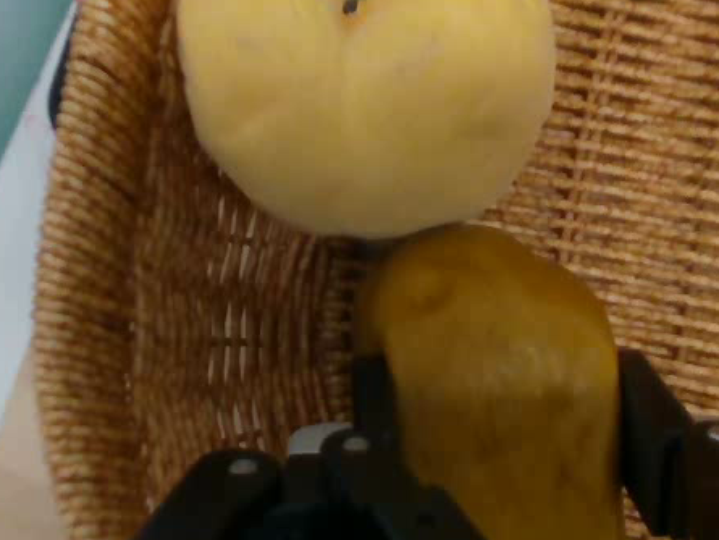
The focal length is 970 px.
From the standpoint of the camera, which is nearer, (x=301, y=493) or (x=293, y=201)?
(x=301, y=493)

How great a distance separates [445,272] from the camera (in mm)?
192

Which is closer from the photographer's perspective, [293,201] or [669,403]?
[669,403]

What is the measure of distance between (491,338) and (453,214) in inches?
1.30

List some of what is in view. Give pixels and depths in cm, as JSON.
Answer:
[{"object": "brownish-yellow fruit", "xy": [503, 385], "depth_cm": 17.2}]

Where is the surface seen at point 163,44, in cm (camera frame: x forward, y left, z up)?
(20.4, 4.0, 4.7)

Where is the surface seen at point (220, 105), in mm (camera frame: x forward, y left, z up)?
(186, 26, 31)

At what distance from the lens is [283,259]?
243 millimetres

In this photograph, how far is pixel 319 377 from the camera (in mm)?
244

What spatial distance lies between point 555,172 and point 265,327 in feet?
0.268

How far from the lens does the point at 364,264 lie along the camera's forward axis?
24.5 cm

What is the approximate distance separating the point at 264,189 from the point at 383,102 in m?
0.031

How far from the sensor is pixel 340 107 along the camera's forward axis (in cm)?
18.1

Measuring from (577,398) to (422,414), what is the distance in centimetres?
2.7

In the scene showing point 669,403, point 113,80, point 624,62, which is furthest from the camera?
point 624,62

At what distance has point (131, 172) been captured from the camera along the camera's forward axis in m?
0.201

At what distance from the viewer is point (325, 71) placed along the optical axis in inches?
7.12

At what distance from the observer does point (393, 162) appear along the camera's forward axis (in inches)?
7.31
